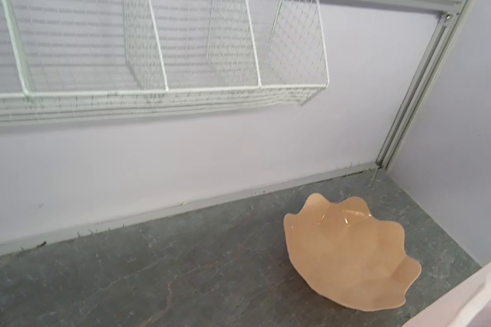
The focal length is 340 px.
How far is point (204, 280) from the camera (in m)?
0.562
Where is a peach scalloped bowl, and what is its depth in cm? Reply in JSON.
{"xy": [346, 249], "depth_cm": 67.2}
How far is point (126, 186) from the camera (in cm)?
59.6
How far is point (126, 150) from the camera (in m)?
0.557
